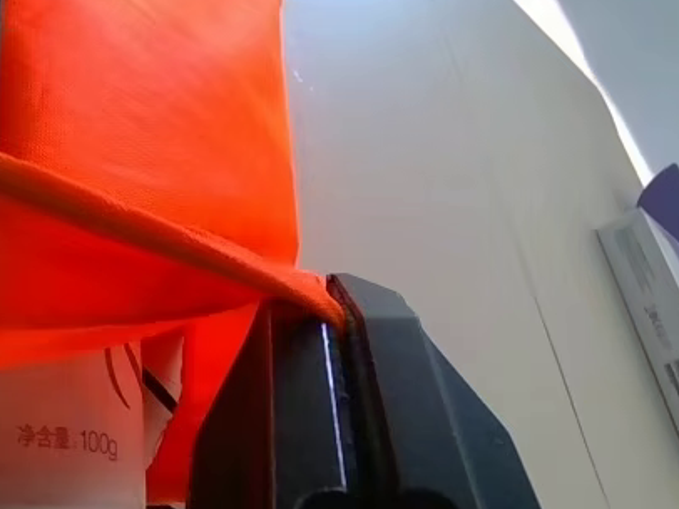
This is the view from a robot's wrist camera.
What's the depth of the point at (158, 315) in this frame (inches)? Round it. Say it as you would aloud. three inches
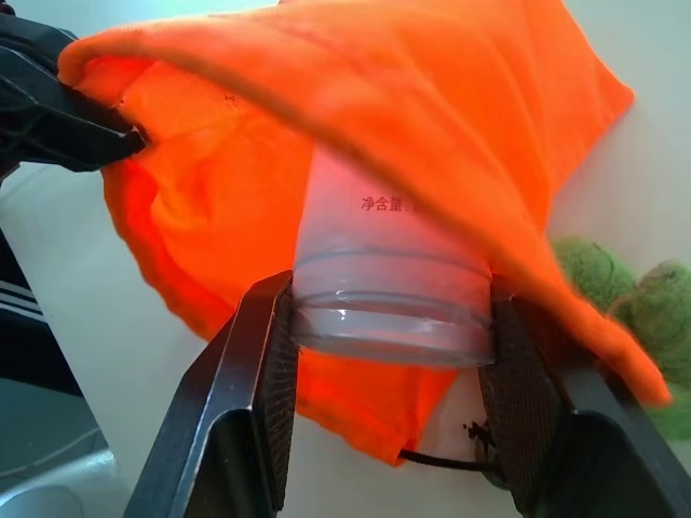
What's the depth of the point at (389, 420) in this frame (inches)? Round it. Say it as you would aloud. six inches
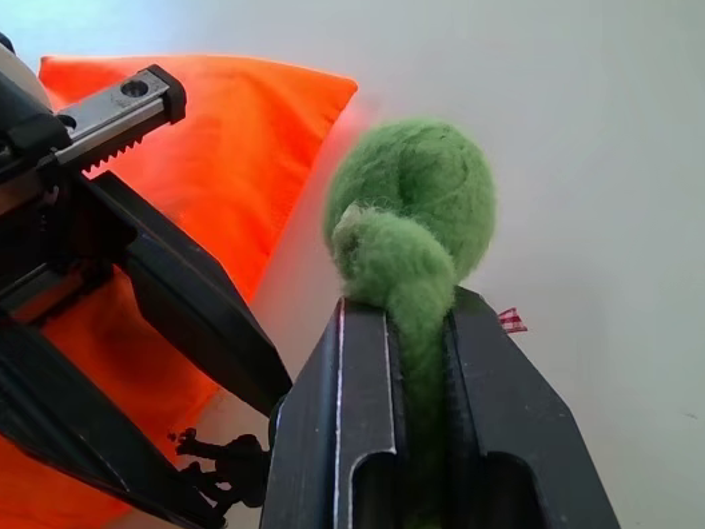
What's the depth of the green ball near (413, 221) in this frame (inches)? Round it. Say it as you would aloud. three inches
